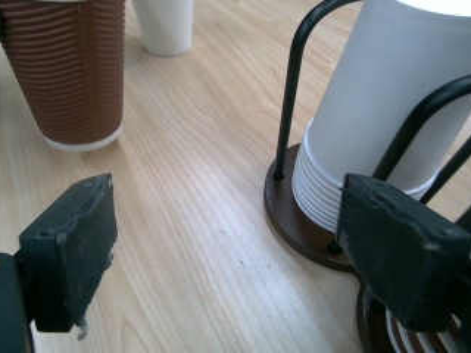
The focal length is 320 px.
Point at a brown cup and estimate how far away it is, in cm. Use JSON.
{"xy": [62, 36], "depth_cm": 17.9}
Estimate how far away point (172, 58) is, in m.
0.362
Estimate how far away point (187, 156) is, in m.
0.268
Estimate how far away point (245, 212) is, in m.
0.231
